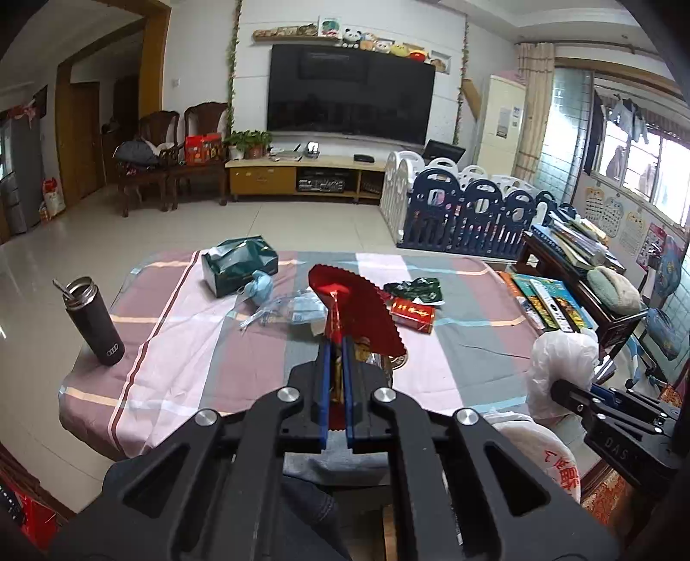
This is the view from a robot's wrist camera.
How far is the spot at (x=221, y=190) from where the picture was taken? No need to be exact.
About 2.2 metres.

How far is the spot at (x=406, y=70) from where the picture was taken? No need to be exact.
About 2.0 metres.

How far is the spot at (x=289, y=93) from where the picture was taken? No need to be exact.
About 2.1 metres.

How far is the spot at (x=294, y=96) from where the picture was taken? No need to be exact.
About 2.1 metres.

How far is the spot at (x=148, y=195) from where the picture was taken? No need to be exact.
About 2.4 metres.

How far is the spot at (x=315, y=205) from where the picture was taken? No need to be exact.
About 2.4 metres.

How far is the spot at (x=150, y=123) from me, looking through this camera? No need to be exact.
About 2.0 metres.

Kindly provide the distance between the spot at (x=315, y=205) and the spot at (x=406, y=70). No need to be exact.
About 1.7 metres.

